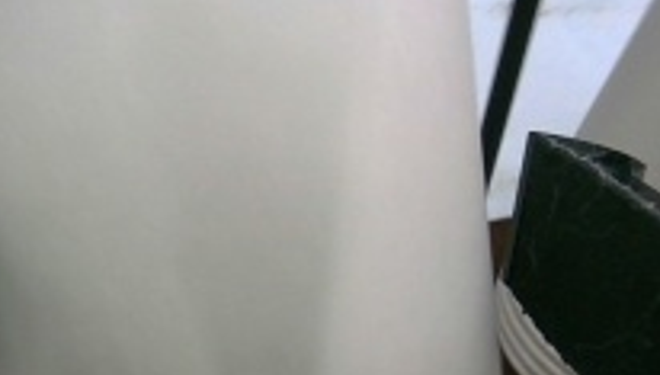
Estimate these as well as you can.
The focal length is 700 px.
**Give me the depth of the surface at column 533, row 49. Report lengths in millimetres. Tell me briefly.**
Around 369 millimeters.

**Give me the depth of the surface at column 495, row 36. Report lengths in millimetres. Tell me briefly.**
Around 377 millimeters.

**Give me the depth of the surface at column 482, row 20. Report lengths in millimetres. Tell me briefly.**
Around 391 millimeters.

